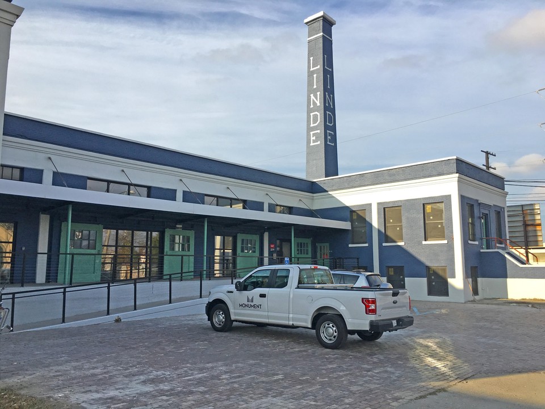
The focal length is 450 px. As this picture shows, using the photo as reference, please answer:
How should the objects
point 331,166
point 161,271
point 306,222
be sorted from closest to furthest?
point 161,271 < point 306,222 < point 331,166

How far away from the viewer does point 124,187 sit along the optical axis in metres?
20.1

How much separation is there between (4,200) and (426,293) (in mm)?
20001

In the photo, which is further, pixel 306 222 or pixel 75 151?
pixel 306 222

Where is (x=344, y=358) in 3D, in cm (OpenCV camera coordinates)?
(145, 311, 900)

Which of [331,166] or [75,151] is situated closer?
[75,151]

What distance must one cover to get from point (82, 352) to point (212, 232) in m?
13.9

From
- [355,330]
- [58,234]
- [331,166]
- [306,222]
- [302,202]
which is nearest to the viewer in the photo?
[355,330]

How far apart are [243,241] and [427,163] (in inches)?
438

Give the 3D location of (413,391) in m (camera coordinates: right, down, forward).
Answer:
(2.14, 2.82, 6.77)

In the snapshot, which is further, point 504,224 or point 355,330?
point 504,224

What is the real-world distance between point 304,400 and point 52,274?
45.1ft

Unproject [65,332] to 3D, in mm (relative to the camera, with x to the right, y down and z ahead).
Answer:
(-5639, 3473, 12172)

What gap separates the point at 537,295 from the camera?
22.4 metres

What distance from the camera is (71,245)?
17625 millimetres

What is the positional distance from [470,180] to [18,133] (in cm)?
2216

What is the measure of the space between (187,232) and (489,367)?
15.9 m

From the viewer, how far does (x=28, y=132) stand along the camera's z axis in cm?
1727

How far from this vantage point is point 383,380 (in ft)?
24.1

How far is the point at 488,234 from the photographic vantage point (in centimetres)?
2700

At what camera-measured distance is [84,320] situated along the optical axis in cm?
1342

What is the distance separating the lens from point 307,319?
33.9 feet

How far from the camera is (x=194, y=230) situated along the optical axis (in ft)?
73.0
